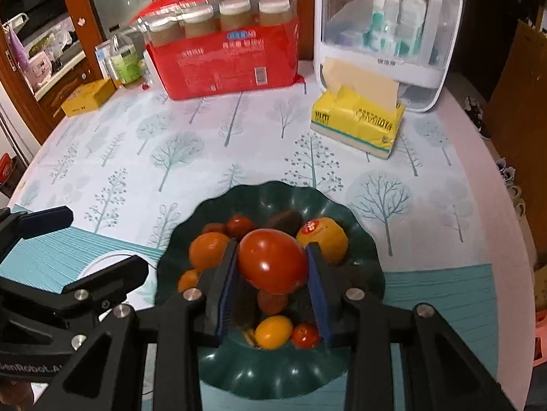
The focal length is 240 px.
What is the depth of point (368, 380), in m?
0.04
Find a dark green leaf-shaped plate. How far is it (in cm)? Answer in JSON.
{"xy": [271, 375], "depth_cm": 17.2}
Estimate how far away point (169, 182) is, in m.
0.34
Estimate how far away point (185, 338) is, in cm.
5.5
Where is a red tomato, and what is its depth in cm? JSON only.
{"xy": [273, 260], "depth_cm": 10.1}
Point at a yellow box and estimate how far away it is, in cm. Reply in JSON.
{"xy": [89, 97], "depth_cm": 48.4}
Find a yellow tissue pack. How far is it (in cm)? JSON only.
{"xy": [357, 120], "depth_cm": 31.7}
